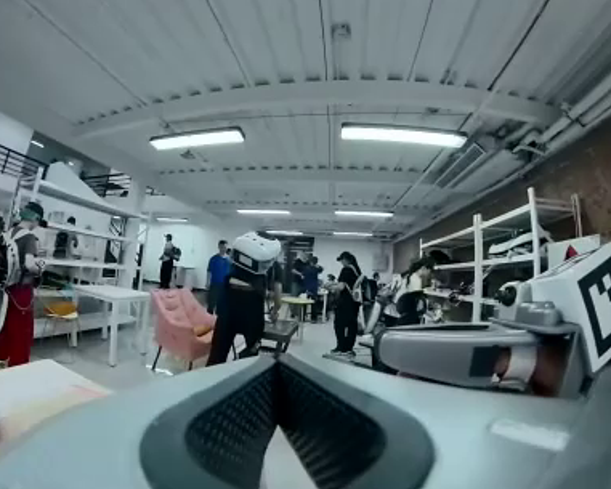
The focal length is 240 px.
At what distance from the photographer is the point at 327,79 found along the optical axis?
195.3 cm

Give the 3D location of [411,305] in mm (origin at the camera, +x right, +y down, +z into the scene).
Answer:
(713, 405, 1576)

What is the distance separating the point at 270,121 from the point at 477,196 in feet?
12.130

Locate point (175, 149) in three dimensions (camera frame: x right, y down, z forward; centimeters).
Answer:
(-197.6, -148.5, 326.2)

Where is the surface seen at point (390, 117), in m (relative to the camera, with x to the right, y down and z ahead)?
(0.965, -1.381, 2.478)

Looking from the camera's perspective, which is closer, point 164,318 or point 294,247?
point 164,318

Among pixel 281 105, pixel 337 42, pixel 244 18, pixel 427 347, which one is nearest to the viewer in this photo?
pixel 427 347

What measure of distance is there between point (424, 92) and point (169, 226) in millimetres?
4779

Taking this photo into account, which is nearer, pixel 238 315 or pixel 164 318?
pixel 238 315

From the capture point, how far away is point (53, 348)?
168.3 centimetres

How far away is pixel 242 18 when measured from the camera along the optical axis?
130.0 cm

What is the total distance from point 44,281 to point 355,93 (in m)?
3.879

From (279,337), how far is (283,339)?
3.2 centimetres

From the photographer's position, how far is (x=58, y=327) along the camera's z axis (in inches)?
71.02

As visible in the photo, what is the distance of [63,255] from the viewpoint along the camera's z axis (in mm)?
3498

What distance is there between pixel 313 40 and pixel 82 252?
5.762 meters

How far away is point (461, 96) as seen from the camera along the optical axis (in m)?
1.848

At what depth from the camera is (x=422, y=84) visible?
1885 millimetres

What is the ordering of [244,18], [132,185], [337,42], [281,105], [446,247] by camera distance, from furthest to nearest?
1. [446,247]
2. [132,185]
3. [281,105]
4. [337,42]
5. [244,18]

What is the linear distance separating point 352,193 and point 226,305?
3663 millimetres

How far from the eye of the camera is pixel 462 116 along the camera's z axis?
2276mm

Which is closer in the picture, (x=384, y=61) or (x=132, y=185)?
(x=384, y=61)

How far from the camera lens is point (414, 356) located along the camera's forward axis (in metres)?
0.167
